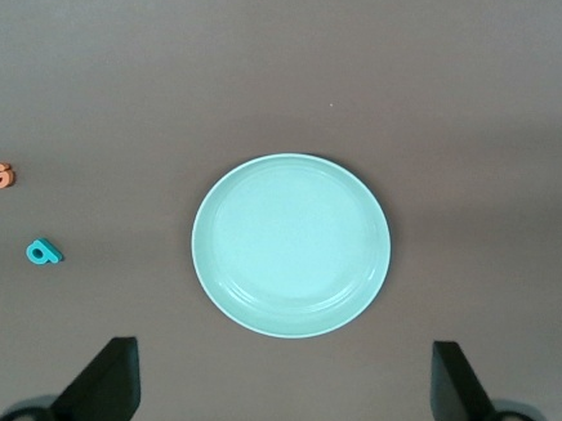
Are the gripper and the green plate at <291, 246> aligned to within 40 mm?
no
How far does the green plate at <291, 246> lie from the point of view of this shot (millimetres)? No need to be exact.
Maybe 520 mm.
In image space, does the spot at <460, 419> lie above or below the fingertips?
In the photo, the spot at <460, 419> is below the fingertips.
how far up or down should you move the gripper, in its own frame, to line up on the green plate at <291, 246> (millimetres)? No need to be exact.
Shift 60 mm down.
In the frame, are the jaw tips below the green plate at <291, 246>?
Yes.
